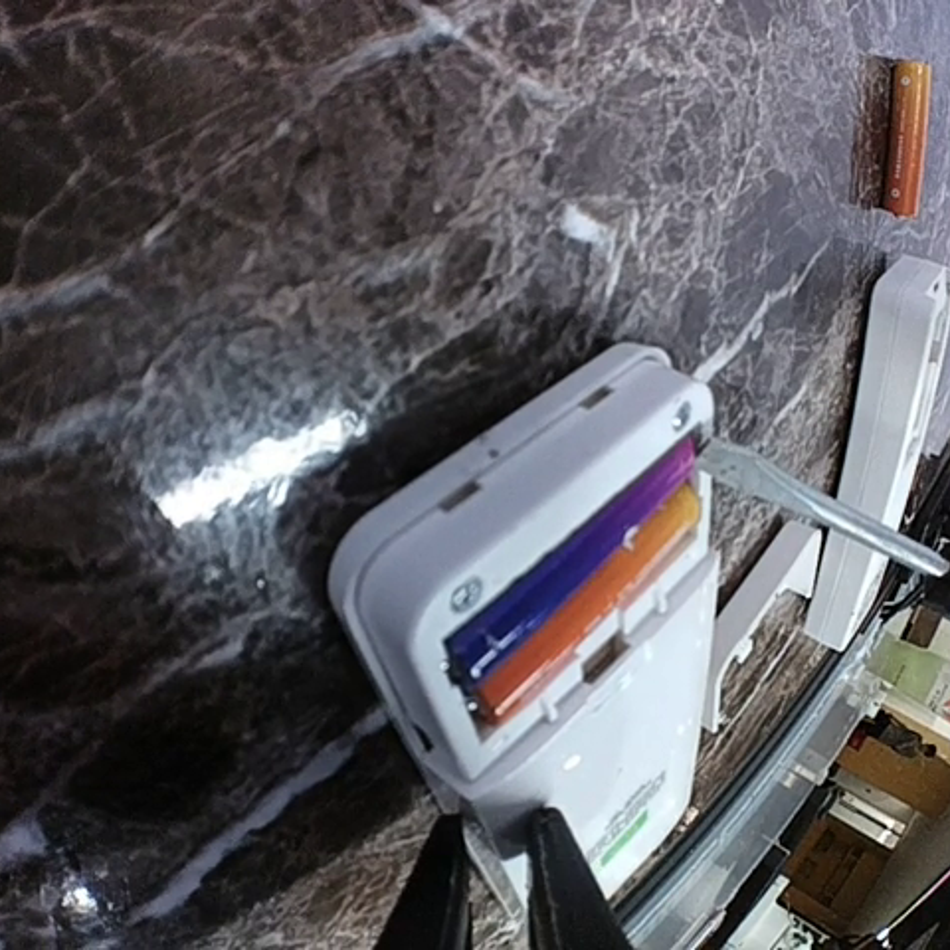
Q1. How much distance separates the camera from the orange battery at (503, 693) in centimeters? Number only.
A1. 7.5

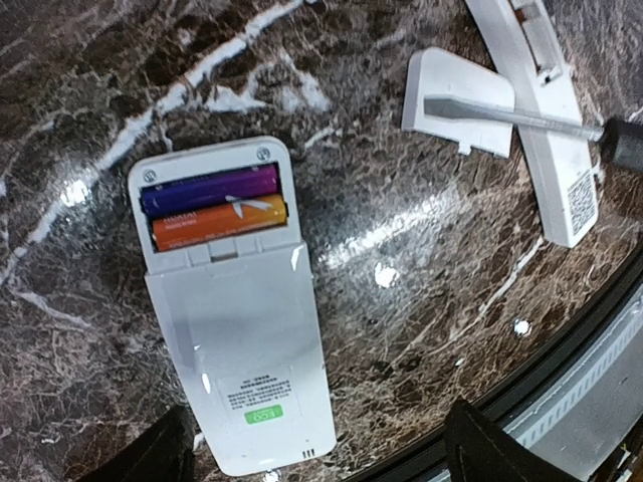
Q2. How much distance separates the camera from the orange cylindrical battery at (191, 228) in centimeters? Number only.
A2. 10.2

